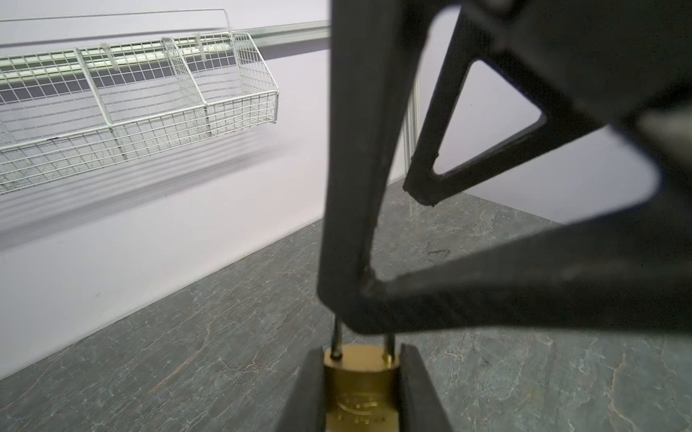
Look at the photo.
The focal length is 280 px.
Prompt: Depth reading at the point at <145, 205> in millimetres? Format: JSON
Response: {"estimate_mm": 530}

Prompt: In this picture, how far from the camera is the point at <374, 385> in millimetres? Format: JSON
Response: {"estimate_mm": 77}

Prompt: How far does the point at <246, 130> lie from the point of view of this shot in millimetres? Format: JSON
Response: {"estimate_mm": 596}

